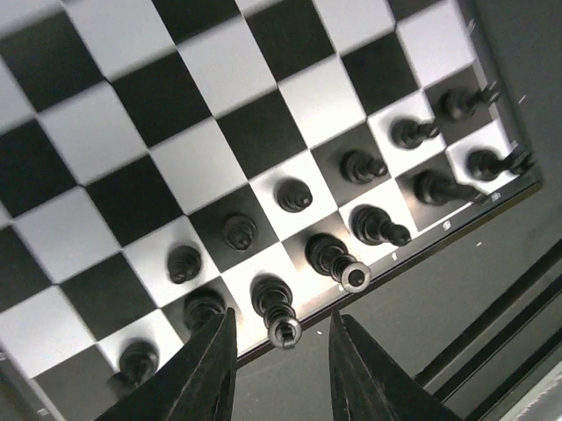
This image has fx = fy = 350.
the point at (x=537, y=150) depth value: 197 millimetres
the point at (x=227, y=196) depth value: 154 millimetres
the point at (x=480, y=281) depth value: 202 millimetres
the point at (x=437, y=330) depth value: 201 millimetres
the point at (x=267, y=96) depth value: 151 millimetres
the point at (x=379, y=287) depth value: 191 millimetres
